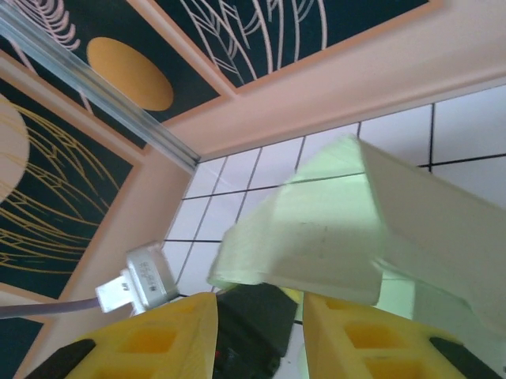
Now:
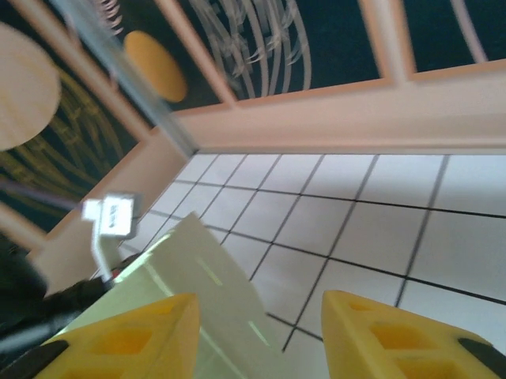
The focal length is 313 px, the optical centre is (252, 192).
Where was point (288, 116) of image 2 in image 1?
[304, 89]
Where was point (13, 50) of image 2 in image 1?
out of view
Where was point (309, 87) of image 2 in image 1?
[326, 44]
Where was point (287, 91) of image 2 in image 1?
[298, 58]
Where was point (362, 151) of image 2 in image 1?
[410, 104]
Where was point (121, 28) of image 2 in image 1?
[77, 41]
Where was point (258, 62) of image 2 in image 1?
[259, 30]
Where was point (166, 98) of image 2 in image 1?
[150, 109]
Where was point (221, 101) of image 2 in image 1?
[218, 94]
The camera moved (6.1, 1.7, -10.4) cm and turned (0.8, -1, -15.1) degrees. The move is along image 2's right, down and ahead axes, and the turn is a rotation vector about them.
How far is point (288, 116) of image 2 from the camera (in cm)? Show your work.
Same point in image 1: (304, 89)
Lens distortion: small
Corrected for the turn = (304, 89) rotated by (-0.8, 1, 15.1) degrees = (334, 111)
Disparity in x = 334 − 288 = 46 px
Pixels from centre = 334 − 252 = 82 px
Depth = (focal length × move right − pixels from centre × move ahead) ÷ disparity = (313 × 6.1 − 82 × (-10.4)) ÷ 46 = (1909.3 − (-852.8)) ÷ 46 = 2762.1 ÷ 46 = 60.0 cm
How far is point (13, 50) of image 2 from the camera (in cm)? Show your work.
Same point in image 1: out of view, so can't triangulate
Depth ≈ 61.7 cm
